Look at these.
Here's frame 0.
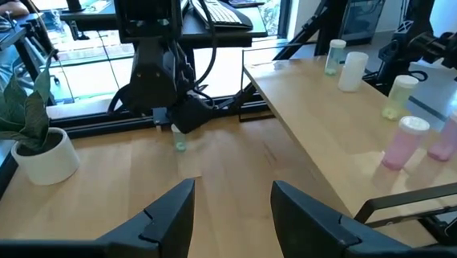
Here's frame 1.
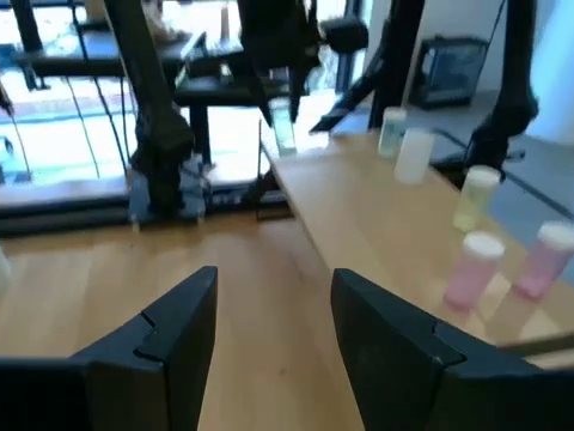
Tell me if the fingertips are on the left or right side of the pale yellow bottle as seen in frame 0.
left

